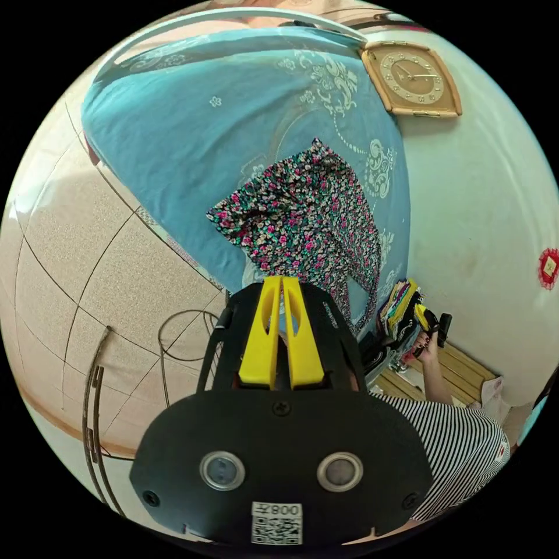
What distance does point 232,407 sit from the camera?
4.7 cm

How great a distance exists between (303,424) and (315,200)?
1.279ft

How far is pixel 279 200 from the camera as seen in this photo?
294 mm

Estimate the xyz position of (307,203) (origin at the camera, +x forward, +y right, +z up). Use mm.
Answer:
(335, 57, 179)

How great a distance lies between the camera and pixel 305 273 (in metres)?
0.42

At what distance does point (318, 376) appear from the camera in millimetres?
63

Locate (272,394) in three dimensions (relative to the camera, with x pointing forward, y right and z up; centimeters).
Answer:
(5.2, -0.3, -4.0)

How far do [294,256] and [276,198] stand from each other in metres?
0.14

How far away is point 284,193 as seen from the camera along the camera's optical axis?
0.29m

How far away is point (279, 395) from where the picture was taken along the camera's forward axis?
0.168ft

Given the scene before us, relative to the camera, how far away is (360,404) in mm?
47

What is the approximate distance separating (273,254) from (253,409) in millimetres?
321

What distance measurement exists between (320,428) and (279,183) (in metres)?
0.34

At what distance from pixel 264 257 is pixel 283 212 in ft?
0.34

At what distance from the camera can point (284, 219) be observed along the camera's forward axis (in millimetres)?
327

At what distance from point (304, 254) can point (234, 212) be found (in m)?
0.19

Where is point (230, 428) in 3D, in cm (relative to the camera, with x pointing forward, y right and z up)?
(4.0, -1.7, -4.8)

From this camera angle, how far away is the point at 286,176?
27.9 cm
